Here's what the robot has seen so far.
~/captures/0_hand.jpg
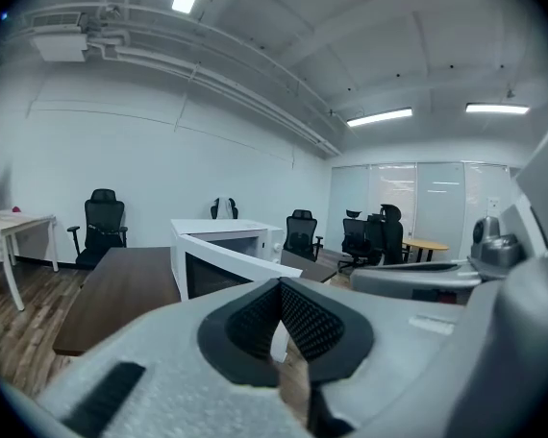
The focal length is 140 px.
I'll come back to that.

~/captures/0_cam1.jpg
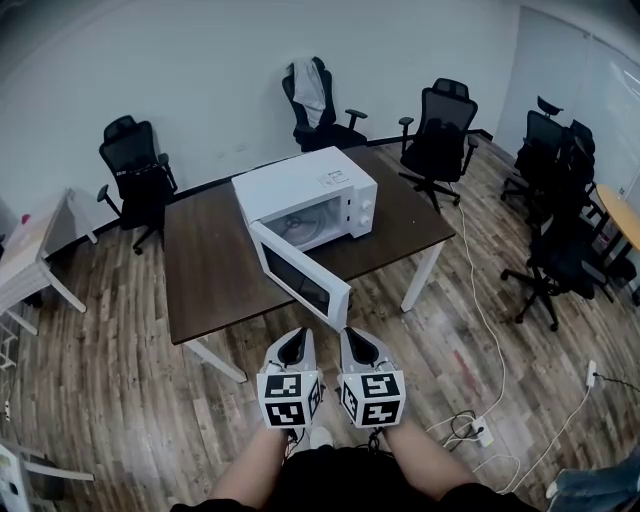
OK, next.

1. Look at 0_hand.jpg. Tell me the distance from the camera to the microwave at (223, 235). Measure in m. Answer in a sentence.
The distance between the lens and the microwave at (223, 235) is 0.51m.
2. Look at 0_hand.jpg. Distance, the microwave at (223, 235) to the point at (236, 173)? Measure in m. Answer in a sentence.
The point at (236, 173) lies at a distance from the microwave at (223, 235) of about 2.14m.
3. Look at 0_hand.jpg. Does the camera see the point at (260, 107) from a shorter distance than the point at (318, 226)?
yes
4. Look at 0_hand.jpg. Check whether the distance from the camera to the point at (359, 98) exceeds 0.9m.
yes
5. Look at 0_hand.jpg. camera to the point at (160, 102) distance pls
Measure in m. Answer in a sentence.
In camera coordinates, the point at (160, 102) has a depth of 1.42m.
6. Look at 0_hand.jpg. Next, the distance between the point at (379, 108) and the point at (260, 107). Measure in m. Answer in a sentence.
In the real scene, the point at (379, 108) and the point at (260, 107) are separated by 2.74m, point to point.
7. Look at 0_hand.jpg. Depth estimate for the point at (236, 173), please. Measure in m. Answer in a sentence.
The distance between the lens and the point at (236, 173) is 2.42m.
